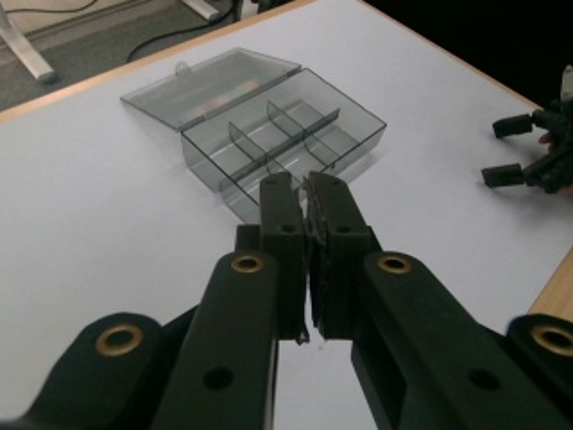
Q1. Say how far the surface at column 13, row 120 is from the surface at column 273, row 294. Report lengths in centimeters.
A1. 47.2 cm

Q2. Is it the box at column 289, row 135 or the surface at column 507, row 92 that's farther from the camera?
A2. the surface at column 507, row 92

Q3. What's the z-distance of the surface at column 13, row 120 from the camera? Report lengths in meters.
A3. 0.416 m

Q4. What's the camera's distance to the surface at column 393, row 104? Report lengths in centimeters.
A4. 51.9 cm

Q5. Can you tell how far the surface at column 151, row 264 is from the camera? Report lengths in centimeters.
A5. 33.9 cm

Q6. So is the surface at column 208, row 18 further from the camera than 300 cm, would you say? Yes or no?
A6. no

